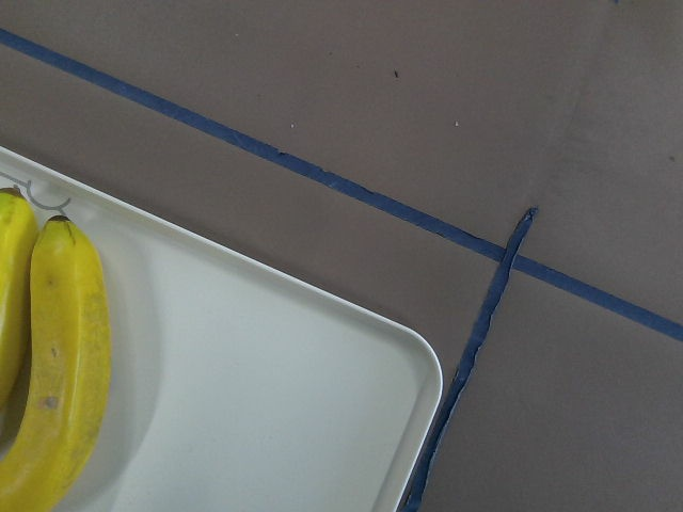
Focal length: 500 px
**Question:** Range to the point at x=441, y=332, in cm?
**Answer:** 31.6 cm.

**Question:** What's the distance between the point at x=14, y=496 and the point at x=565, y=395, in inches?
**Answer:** 12.8 in.

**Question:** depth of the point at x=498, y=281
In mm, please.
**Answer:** 322 mm.

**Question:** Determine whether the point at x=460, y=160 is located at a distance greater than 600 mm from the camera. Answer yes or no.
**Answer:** No.

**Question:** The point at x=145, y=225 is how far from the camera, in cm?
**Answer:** 32.0 cm.

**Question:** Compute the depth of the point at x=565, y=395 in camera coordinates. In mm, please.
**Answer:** 312 mm.

